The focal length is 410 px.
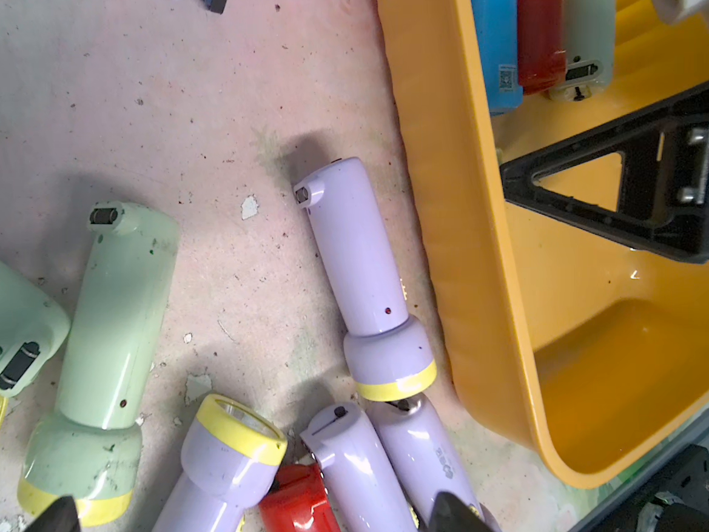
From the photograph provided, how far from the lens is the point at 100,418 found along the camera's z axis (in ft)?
0.462

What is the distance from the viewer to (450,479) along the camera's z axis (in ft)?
0.811

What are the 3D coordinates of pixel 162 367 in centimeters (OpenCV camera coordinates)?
(-9.7, 4.9, 18.9)

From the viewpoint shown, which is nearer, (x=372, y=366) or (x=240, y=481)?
(x=240, y=481)

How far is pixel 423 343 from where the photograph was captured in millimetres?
229

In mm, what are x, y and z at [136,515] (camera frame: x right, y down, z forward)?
(-108, 117, 183)

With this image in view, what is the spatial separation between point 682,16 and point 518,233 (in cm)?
14.1

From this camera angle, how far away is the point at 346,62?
0.248 m

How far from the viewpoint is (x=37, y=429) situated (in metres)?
0.134

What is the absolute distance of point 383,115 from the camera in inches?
10.42

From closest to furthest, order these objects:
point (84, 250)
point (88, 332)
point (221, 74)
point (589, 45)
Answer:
1. point (88, 332)
2. point (84, 250)
3. point (221, 74)
4. point (589, 45)

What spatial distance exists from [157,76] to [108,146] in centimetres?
4.1

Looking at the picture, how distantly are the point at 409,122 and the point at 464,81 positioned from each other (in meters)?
0.052

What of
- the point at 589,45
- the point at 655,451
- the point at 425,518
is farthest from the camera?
the point at 655,451

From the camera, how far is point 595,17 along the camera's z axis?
30.9cm

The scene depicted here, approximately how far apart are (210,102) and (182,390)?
5.54 inches

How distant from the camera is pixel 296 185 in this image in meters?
0.223

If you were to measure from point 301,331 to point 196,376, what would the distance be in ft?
0.211

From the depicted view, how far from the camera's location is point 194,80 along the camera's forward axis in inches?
7.69

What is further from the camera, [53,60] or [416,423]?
[416,423]

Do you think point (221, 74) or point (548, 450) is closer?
point (221, 74)

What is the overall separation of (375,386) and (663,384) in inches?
8.93

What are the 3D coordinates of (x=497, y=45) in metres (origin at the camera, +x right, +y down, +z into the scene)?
(0.076, -0.117, 0.260)
